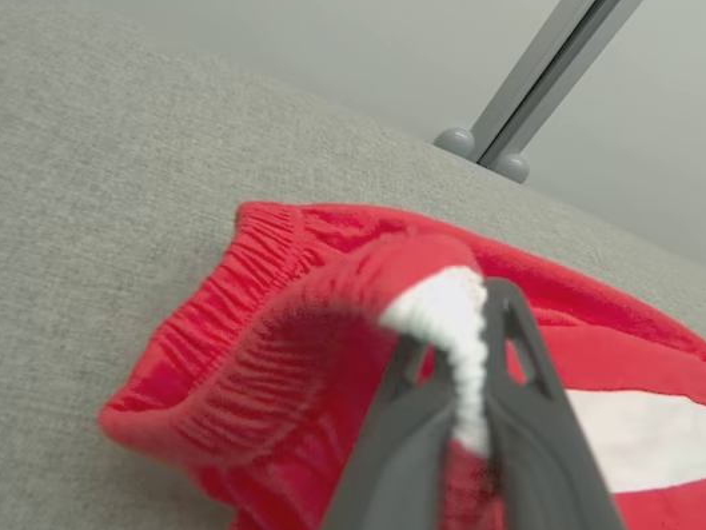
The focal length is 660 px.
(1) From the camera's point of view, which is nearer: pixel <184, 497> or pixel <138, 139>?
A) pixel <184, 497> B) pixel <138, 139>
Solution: A
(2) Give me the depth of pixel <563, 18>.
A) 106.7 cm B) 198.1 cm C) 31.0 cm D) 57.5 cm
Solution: D
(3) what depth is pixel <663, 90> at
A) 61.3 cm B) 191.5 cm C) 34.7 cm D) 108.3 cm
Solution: A
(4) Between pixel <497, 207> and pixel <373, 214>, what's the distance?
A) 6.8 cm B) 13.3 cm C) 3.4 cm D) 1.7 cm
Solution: B
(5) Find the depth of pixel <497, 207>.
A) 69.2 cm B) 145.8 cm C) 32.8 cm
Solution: C
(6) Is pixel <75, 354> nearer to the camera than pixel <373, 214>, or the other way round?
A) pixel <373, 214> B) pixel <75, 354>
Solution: B
